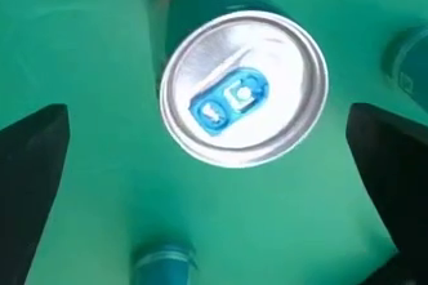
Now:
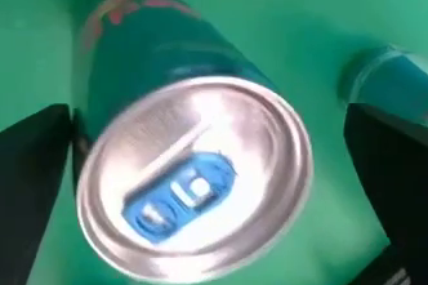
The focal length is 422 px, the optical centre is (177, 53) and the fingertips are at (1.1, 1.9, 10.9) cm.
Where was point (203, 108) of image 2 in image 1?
[246, 35]
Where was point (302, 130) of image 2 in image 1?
[320, 57]
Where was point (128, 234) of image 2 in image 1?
[193, 128]
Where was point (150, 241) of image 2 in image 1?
[209, 134]
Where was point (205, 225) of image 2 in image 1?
[248, 125]
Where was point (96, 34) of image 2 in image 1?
out of view
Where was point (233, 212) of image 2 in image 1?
[270, 117]
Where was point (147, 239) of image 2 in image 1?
[207, 132]
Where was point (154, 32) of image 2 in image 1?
out of view
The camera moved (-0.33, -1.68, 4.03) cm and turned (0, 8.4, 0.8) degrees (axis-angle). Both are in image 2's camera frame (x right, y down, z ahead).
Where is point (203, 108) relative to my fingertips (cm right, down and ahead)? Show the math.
In image 1: (246, 35)
Lens distortion: small
Without the rotation = (246, 35) rotated by (0, -8.4, -0.8) degrees = (183, 35)
Shift in y = 35 - 108 = -73 px
Pixels from centre = 35 - 53 = -18 px
Depth = (focal length * move down - pixels from centre * move ahead) / shift = (422 * (-1.68) - (-18) * 4.03) / (-73) = (-708.96 - (-72.54)) / (-73) = -636.42 / (-73) = 8.7 cm
Right of the camera = (x - centre x) * depth / focal length = (203 - 177) * 8.7 / 422 = 0.5 cm
Down from the camera = (y - centre y) * depth / focal length = (108 - 53) * 8.7 / 422 = 1.1 cm
Offset = (right, down, depth) - fingertips = (0.5, 1.1, 8.7) - (1.1, 1.9, 10.9) = (-0.6, -0.8, -2.2) cm
Would the fingertips close on that exact spot? maybe
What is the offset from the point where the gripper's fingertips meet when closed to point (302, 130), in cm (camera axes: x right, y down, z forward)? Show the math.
In image 1: (320, 57)
Lens distortion: small
Without the rotation = (320, 57) rotated by (0, -8.4, -0.8) degrees = (254, 55)
Shift in y = 55 - 130 = -75 px
Pixels from centre = 55 - 53 = 2 px
Depth = (focal length * move down - pixels from centre * move ahead) / shift = (422 * (-1.68) - 2 * 4.03) / (-75) = (-708.96 - 8.06) / (-75) = -717.02 / (-75) = 9.6 cm
Right of the camera = (x - centre x) * depth / focal length = (302 - 177) * 9.6 / 422 = 2.8 cm
Down from the camera = (y - centre y) * depth / focal length = (130 - 53) * 9.6 / 422 = 1.8 cm
Offset = (right, down, depth) - fingertips = (2.8, 1.8, 9.6) - (1.1, 1.9, 10.9) = (1.7, -0.1, -1.3) cm
Would the fingertips close on that exact spot? yes
